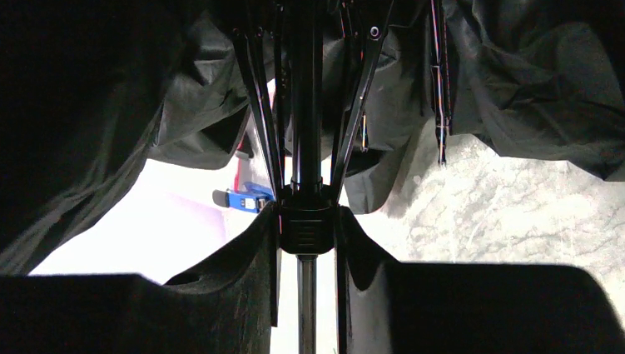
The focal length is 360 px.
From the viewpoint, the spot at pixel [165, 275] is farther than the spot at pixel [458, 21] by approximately 593 mm.
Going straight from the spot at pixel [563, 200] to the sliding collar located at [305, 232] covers 129 mm.
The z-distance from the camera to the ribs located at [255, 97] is 121 mm.
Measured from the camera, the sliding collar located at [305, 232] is 130 mm away.
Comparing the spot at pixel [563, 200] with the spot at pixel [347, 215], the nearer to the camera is the spot at pixel [347, 215].
